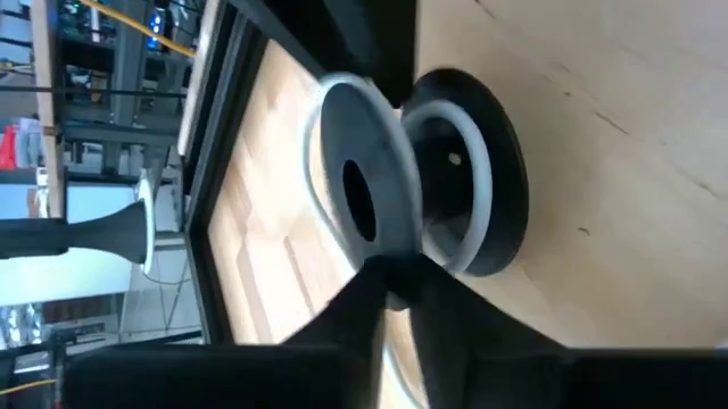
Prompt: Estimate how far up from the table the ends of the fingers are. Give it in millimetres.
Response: The tips are 35 mm up.

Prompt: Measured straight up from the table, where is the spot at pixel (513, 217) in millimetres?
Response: Its height is 15 mm.

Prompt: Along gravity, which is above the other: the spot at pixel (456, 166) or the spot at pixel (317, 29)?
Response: The spot at pixel (317, 29) is higher.

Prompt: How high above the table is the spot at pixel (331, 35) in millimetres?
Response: Its height is 48 mm.

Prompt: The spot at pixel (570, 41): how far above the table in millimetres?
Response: It's 0 mm up.

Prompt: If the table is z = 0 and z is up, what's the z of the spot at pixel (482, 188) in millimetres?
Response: It's 25 mm up.

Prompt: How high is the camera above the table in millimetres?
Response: The camera is at 112 mm.

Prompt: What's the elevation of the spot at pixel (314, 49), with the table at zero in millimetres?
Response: Its height is 54 mm.

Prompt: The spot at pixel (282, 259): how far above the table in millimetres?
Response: Its height is 0 mm.

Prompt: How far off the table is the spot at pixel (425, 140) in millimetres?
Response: It's 27 mm up.

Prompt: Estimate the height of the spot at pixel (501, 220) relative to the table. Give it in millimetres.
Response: Its height is 17 mm.

